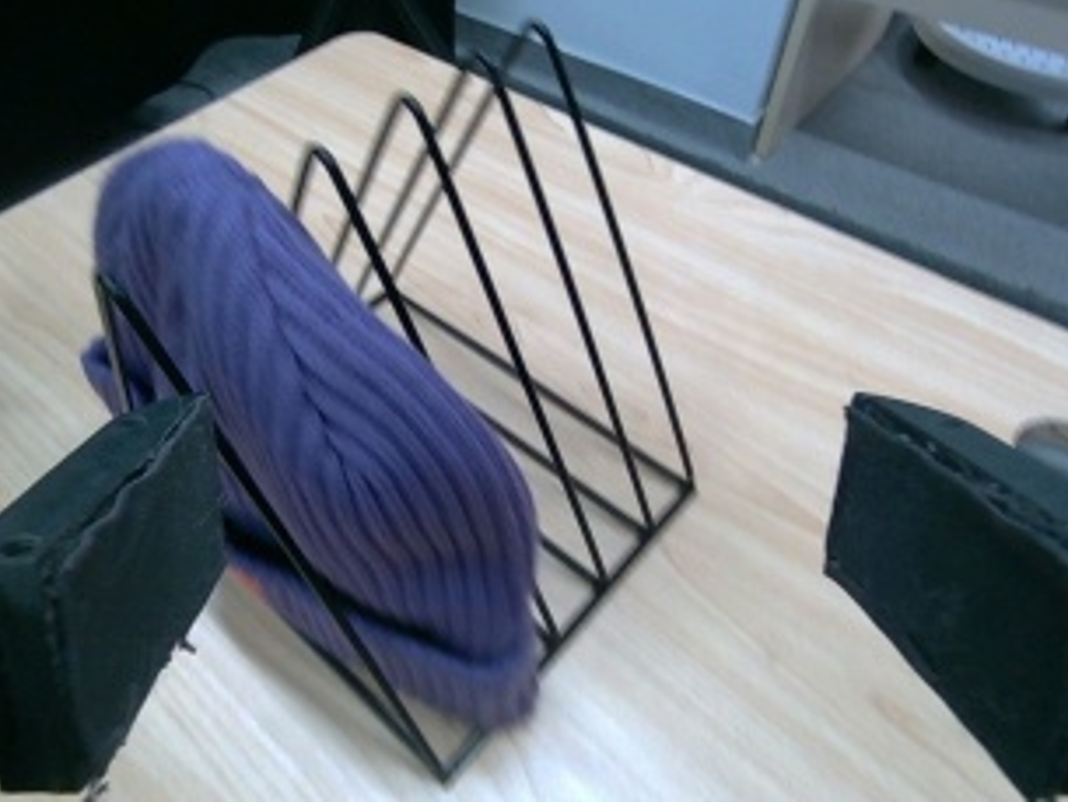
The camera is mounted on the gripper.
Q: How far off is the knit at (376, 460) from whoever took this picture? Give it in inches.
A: It's roughly 7.1 inches from the lens.
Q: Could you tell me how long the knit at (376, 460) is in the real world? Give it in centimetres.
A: My estimate is 19.9 centimetres.
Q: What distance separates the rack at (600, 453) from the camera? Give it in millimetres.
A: I'd say 345 millimetres.
